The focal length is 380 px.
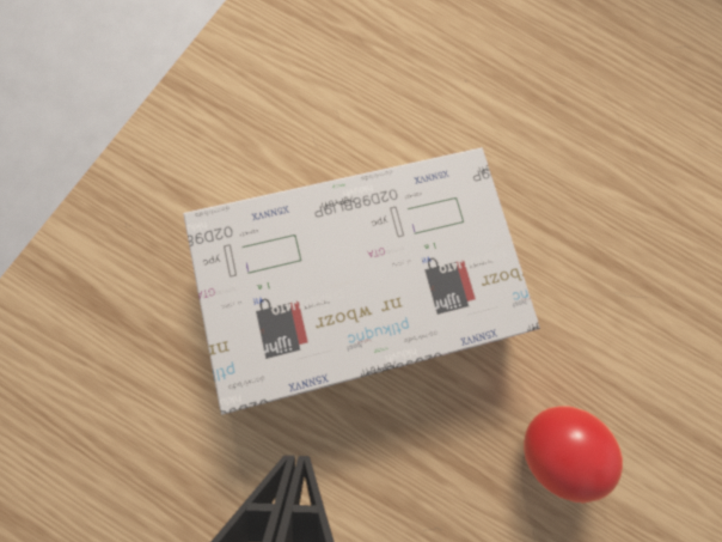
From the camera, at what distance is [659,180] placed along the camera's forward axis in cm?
26.0

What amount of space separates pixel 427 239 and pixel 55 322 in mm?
222

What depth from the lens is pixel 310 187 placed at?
0.673 feet

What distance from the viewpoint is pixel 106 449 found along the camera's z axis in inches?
8.55

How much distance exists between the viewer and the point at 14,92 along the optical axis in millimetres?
1092

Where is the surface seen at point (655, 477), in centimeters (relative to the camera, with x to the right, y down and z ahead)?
(17.7, 12.4, 22.8)

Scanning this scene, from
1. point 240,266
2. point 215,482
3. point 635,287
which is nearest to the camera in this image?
point 240,266

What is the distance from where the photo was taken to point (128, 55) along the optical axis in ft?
3.697

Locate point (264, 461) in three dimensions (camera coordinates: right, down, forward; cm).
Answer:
(-5.5, 10.9, 22.0)

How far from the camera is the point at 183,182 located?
0.244 metres

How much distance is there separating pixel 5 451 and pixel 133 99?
3.824 ft

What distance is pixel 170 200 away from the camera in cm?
24.2

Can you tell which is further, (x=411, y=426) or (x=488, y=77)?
(x=488, y=77)

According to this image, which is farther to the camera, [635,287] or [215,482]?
[635,287]

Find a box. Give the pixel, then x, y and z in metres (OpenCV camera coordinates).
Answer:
[355,278], at (-0.003, 0.004, 0.198)

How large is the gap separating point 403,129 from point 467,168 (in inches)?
2.64

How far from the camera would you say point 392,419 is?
22.7 cm

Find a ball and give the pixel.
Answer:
[573,454]

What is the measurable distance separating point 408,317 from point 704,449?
0.680 ft
